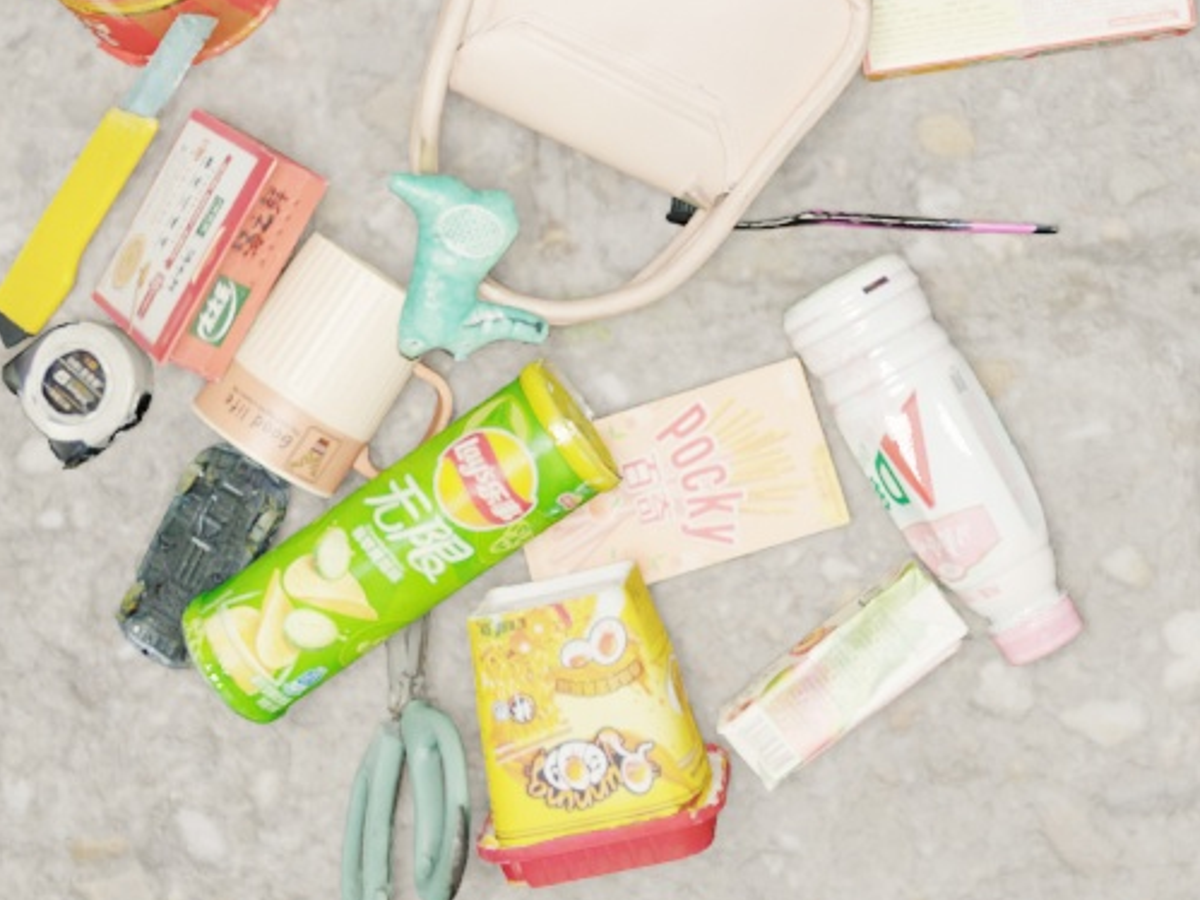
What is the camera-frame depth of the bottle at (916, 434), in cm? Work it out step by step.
Opposite edges: (830, 281), (1054, 653)
Actual size parallel to the image plane ≈ 20.4 cm
Size in the image = √((1054 − 830)² + (653 − 281)²) = 434 px
Focal length ≈ 2210 px
Distance = focal length × actual size / size in the image = 2210 × 20.4 / 434 = 103.9 cm
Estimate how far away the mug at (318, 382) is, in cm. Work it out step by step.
Opposite edges: (385, 273), (255, 462)
Actual size parallel to the image plane ≈ 11.3 cm
Size in the image = √((385 − 255)² + (462 − 273)²) = 229 px
Distance = focal length × actual size / size in the image = 2210 × 11.3 / 229 = 109.1 cm
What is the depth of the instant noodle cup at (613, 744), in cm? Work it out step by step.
Opposite edges: (599, 568), (596, 875)
Actual size parallel to the image plane ≈ 14.3 cm
Size in the image = √((599 − 596)² + (875 − 568)²) = 307 px
Distance = focal length × actual size / size in the image = 2210 × 14.3 / 307 = 102.9 cm
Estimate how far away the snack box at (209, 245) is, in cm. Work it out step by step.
Opposite edges: (264, 145), (149, 355)
Actual size parallel to the image plane ≈ 11.7 cm
Size in the image = √((264 − 149)² + (355 − 145)²) = 239 px
Distance = focal length × actual size / size in the image = 2210 × 11.7 / 239 = 108.2 cm
